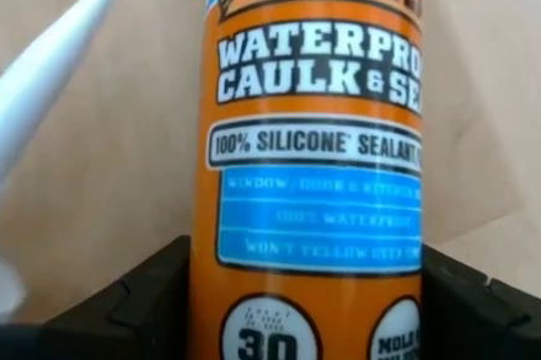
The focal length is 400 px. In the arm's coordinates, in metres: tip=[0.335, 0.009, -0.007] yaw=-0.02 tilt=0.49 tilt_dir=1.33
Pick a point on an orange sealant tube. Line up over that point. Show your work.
Orange sealant tube: pixel (304, 327)
Where the gripper would land: (287, 245)
Gap right in the image ≈ -0.006 m (measured parallel to the ground, though from here the point appears right of the landing spot)
Gap up in the image ≈ -0.011 m
Image right, in the arm's axes = (cos(yaw), sin(yaw)) = (cos(-0.02), sin(-0.02)) = (1.000, -0.020)
Image up, in the arm's axes = (-sin(yaw), cos(yaw)) = (0.020, 1.000)
Move = gap right × image right + gap up × image up = -0.006 × (1.000, -0.020) + (-0.011) × (0.020, 1.000) = (-0.006, -0.011) m
Target = tip + move = (0.335, 0.009) + (-0.006, -0.011) = (0.329, -0.002) m
Distance to move = √((-0.006)² + (-0.011)²) = 0.013 m
Lined up already (within 0.02 m)? 0.013 < 0.02, so yes
